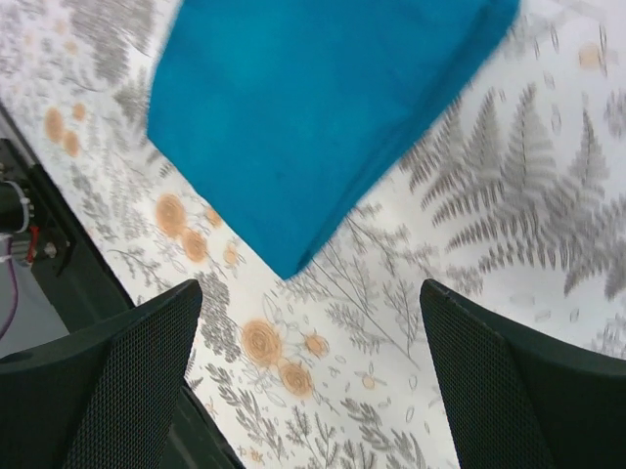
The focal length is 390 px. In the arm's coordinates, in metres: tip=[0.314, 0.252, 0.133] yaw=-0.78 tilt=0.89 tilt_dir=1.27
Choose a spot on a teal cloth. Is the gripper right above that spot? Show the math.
Teal cloth: at (288, 103)
Going straight down, the gripper lands at: (403, 250)
Gap right in the image: about -0.076 m
Gap up in the image: about 0.098 m
Image right, in the arm's axes = (cos(yaw), sin(yaw)) = (cos(-0.78), sin(-0.78)) = (0.711, -0.703)
Image up, in the arm's axes = (-sin(yaw), cos(yaw)) = (0.703, 0.711)
Move = gap right * image right + gap up * image up = -0.076 * (0.711, -0.703) + 0.098 * (0.703, 0.711) = (0.015, 0.123) m
Goal = tip + move = (0.314, 0.252) + (0.015, 0.123) = (0.329, 0.375) m
Length of the move = sqrt(0.015^2 + 0.123^2) = 0.124 m
Lined up (within 0.02 m)? 0.124 >= 0.02, so no
